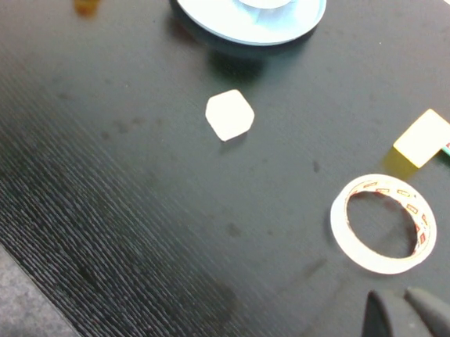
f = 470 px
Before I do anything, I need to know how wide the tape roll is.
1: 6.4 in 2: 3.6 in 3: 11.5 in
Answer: 2
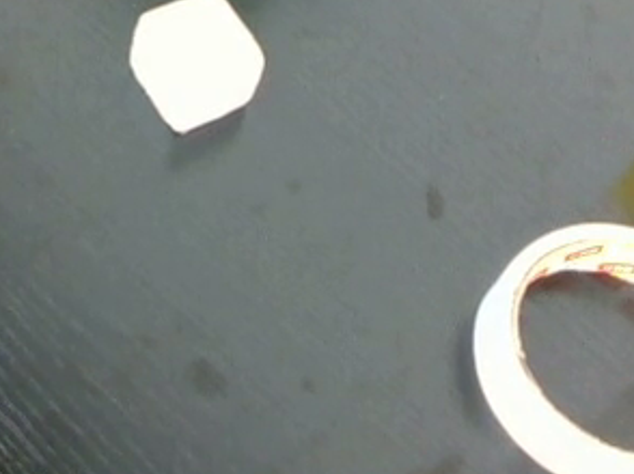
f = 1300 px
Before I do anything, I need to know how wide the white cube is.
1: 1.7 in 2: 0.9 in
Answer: 1
